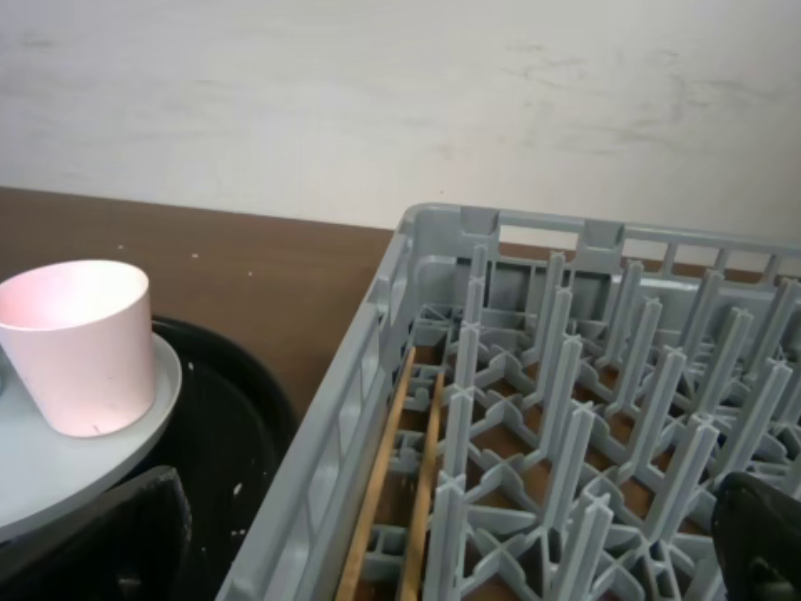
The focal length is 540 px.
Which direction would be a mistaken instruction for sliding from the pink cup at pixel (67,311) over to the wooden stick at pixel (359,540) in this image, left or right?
Left.

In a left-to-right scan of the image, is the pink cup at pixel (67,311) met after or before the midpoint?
Before.

